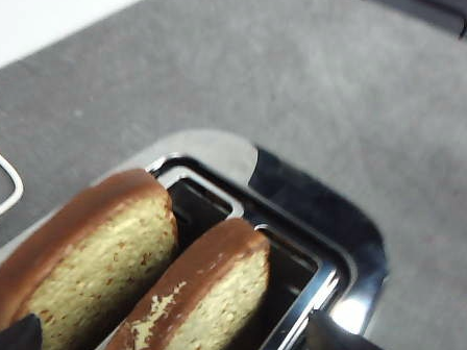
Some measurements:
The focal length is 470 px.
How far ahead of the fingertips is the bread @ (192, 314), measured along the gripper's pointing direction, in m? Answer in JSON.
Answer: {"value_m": 0.040}
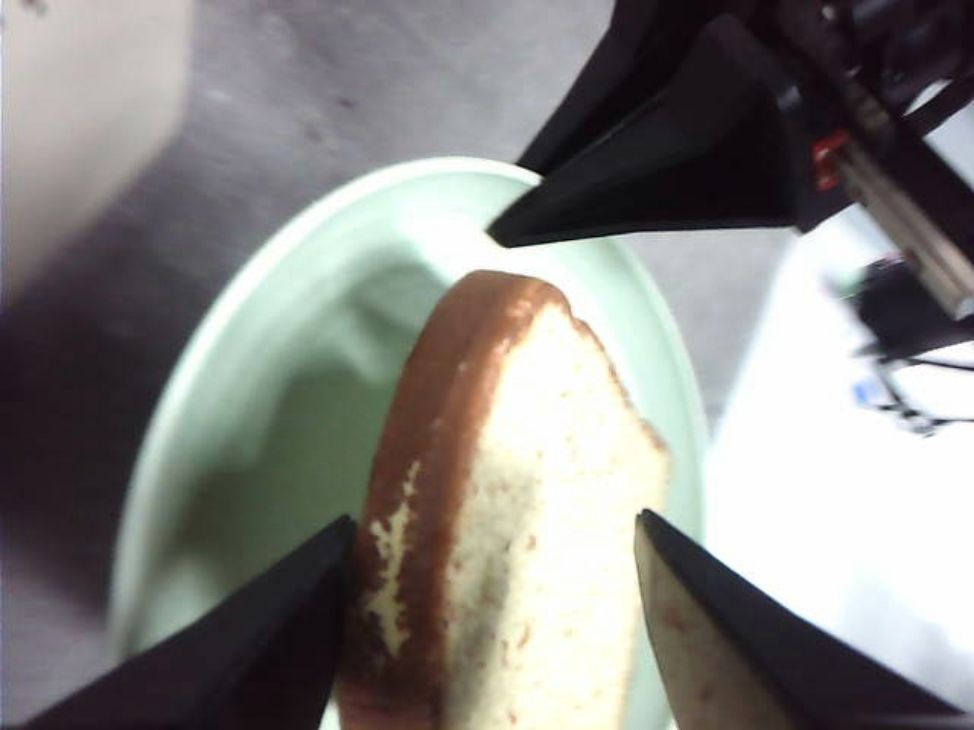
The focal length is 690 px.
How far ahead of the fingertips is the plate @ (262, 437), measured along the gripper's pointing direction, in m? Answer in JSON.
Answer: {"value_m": 0.048}
